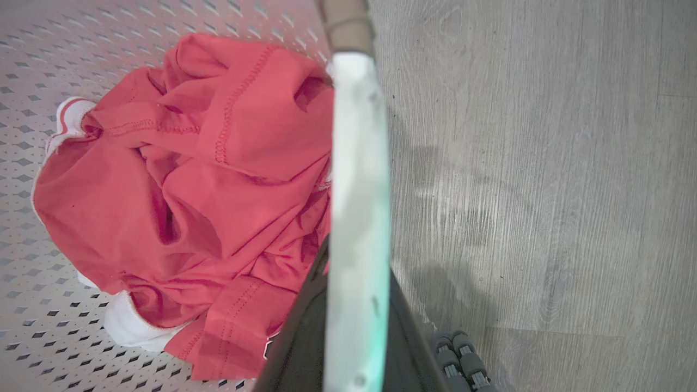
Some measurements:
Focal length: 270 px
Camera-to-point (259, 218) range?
I'd estimate 145mm.

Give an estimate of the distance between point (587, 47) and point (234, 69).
It comes to 428mm.

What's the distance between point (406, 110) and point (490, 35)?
approx 144mm

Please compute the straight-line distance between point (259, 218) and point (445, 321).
About 335mm apart.

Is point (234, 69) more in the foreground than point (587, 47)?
yes

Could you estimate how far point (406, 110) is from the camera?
Maybe 362mm.

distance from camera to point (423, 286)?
About 368mm.

